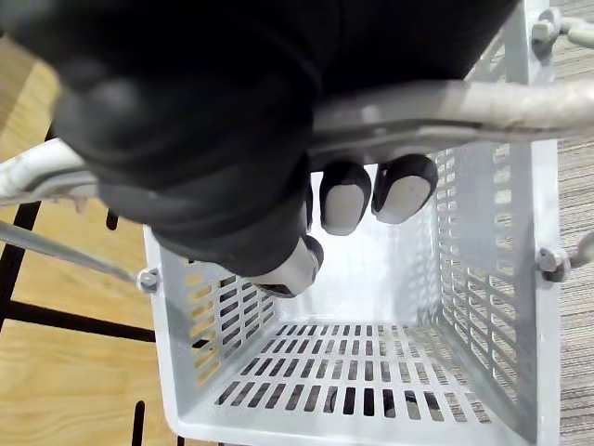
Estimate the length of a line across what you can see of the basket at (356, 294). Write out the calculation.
Real size ~ 28.5 cm
Endpoints: (152, 297), (556, 293)
Size in pixels = sqrt((556 - 152)**2 + (297 - 293)**2) = 404 px
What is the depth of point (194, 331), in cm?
27.1
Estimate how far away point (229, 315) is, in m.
0.319
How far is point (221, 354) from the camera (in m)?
0.300
